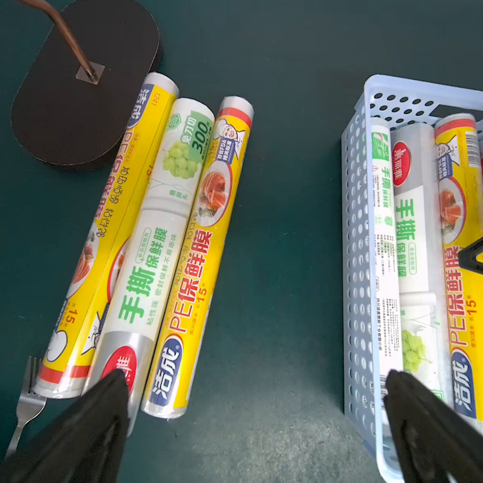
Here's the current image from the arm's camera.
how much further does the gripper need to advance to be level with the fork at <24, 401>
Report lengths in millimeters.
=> 95 mm.
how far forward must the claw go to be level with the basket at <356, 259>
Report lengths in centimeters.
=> 17.6 cm.
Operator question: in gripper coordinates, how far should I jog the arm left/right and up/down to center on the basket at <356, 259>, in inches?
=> 3.9 in to the right and 2.4 in down.
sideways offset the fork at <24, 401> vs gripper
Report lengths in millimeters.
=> 217 mm to the left.
